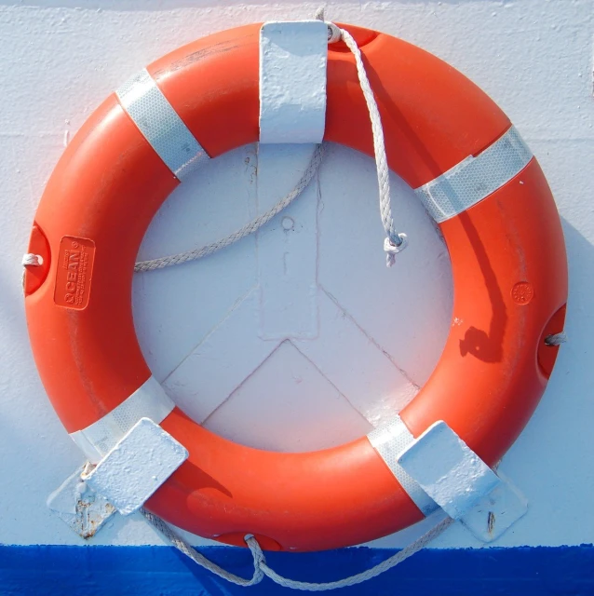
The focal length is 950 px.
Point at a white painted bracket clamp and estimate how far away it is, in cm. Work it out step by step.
Position in the image: (118, 478)
Opposite edges: (62, 519), (174, 439)
Apparent size = sqrt((174 - 62)^2 + (519 - 439)^2) = 138 px
Real size: about 18.7 cm
Depth = focal length * real size / apparent size = 950 * 18.7 / 138 = 128.7 cm
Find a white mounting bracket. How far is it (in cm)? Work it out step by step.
Position in the image: (463, 482)
Opposite edges: (414, 440), (510, 525)
Apparent size = sqrt((510 - 414)^2 + (525 - 440)^2) = 128 px
Real size: about 17.3 cm
Depth = focal length * real size / apparent size = 950 * 17.3 / 128 = 128.4 cm
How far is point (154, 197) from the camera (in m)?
1.289
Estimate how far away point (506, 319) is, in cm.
127.5
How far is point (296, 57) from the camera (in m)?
1.228
